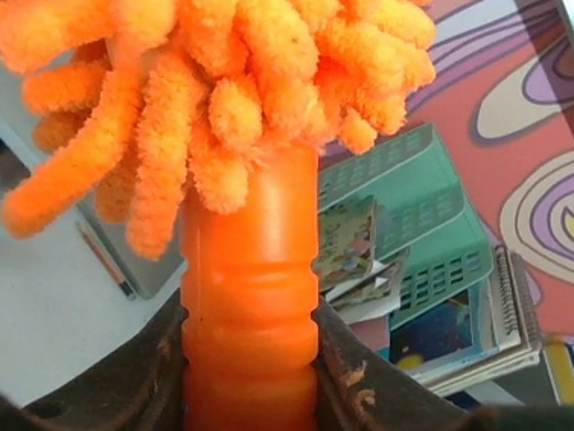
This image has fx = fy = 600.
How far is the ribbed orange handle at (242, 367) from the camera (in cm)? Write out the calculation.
Physical span ≈ 2.1 cm
Edge pixels: (188, 367), (311, 367)
Apparent span = 311 − 188 = 123 px
Depth = focal length × physical span ÷ apparent span = 600 × 2.1 ÷ 123 = 10.2 cm
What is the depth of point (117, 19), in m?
0.080
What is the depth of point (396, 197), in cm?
68.7
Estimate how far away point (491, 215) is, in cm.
70.9
